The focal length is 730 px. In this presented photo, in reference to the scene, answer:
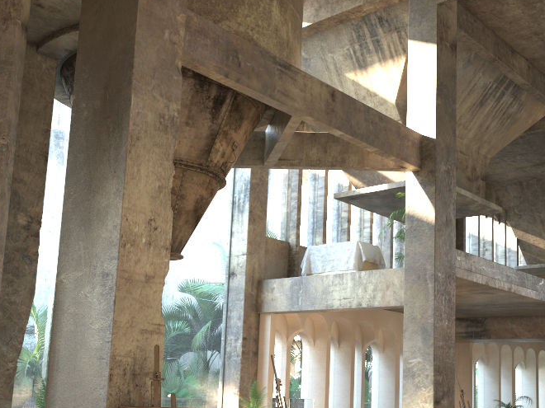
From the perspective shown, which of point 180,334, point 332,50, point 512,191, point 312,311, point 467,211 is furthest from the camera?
point 180,334

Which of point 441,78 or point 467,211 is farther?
point 467,211

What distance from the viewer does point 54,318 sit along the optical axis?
7.47m

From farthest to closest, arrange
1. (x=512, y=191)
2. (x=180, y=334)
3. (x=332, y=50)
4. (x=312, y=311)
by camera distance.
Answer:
(x=180, y=334), (x=512, y=191), (x=332, y=50), (x=312, y=311)

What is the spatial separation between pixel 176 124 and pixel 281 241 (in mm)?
9187

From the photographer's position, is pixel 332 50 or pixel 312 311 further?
pixel 332 50

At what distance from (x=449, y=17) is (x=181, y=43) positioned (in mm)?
7506

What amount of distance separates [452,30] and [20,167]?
8.26 meters

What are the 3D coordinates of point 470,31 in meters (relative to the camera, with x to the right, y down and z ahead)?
(3.96, -3.43, 14.85)

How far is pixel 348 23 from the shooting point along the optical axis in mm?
15569

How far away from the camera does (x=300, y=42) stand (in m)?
11.6

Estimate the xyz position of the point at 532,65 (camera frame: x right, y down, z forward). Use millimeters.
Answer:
(5998, -3182, 17057)

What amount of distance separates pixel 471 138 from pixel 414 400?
315 inches

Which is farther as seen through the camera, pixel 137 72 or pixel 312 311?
pixel 312 311

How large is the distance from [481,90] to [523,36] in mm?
1642

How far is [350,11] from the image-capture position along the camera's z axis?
1513 centimetres

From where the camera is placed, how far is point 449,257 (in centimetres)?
1279

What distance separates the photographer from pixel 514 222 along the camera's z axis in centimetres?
2523

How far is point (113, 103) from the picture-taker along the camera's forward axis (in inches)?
295

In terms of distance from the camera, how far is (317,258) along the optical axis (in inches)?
613

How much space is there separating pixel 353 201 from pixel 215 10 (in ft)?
26.5

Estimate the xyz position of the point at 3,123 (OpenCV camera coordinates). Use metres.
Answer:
(-2.84, -0.85, 7.82)

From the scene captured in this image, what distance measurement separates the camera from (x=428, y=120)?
13.1 m
